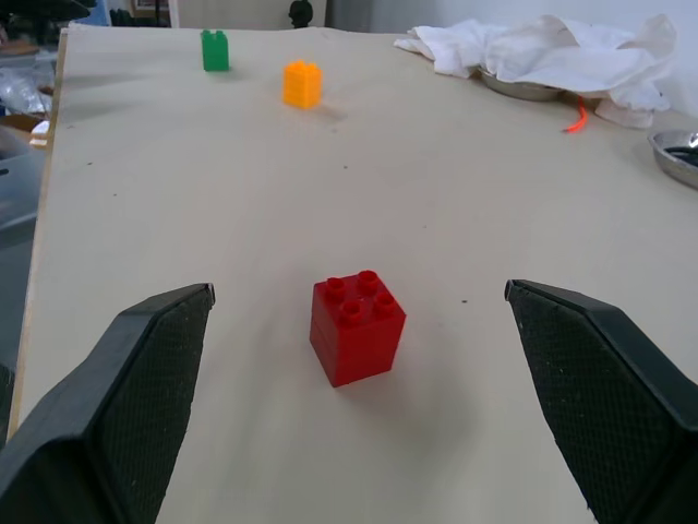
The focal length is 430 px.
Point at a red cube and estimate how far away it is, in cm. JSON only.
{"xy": [358, 326], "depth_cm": 16.6}
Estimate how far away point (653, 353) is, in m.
0.066
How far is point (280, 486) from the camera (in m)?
0.147
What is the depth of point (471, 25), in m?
0.714
